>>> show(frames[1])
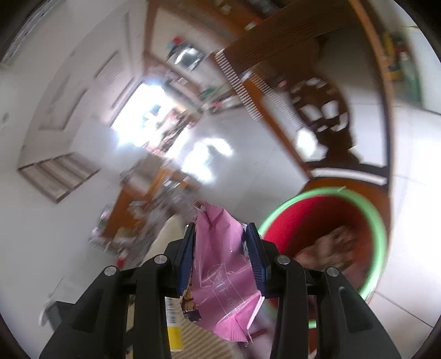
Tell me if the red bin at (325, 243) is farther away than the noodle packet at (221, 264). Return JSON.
{"answer": true}
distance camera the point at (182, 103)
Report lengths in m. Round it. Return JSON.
{"answer_m": 4.6}
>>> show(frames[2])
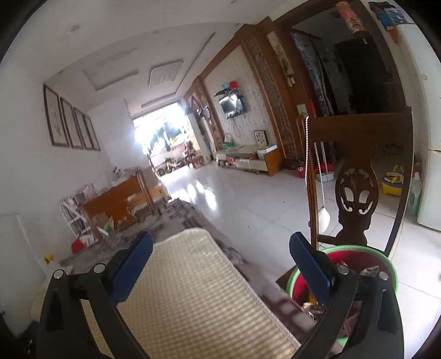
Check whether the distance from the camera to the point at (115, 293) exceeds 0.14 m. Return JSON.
{"answer": false}
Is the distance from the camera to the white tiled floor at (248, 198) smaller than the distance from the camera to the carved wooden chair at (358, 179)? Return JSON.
{"answer": false}
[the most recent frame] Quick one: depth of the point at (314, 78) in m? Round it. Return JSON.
{"answer_m": 1.6}
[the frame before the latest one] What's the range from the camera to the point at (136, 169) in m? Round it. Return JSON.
{"answer_m": 3.5}
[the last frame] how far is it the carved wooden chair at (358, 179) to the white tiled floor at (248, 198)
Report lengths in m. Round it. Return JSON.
{"answer_m": 1.8}
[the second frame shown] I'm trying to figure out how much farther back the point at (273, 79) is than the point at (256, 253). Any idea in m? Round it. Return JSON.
{"answer_m": 0.6}
